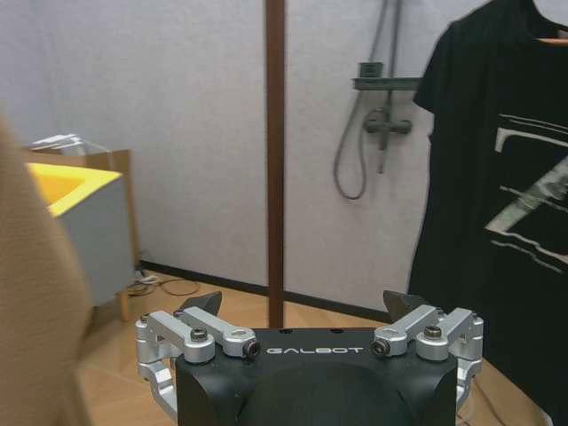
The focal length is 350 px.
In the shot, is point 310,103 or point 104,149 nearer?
point 310,103

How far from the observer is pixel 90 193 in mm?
1346

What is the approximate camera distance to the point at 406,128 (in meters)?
1.421

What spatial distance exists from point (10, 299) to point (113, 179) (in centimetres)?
133.1

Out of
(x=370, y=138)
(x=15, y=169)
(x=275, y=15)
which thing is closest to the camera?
(x=15, y=169)

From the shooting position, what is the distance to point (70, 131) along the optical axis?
2.187 m

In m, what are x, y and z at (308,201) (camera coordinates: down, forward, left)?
(-0.083, 1.704, -0.109)

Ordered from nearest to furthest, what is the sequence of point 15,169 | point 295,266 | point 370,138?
point 15,169 → point 370,138 → point 295,266

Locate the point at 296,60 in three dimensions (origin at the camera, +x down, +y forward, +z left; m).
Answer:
(-0.697, 1.545, -0.048)

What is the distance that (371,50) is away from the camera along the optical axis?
1.415 metres

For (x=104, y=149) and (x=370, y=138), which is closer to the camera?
(x=370, y=138)

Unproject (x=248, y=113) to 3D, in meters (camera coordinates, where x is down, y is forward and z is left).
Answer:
(-0.510, 1.700, 0.184)

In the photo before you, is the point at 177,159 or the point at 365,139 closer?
the point at 365,139

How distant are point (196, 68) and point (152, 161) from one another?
0.595 meters

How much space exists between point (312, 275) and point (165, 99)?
1217 mm

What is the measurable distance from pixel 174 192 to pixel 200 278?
53.2 centimetres

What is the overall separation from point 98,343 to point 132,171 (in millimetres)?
991

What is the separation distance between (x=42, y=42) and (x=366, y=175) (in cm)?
201.9

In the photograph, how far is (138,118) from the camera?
6.447ft

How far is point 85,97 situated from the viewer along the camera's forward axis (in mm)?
2069

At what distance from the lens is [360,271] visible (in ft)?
5.603

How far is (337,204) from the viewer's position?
65.10 inches

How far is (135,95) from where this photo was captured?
1.933 meters
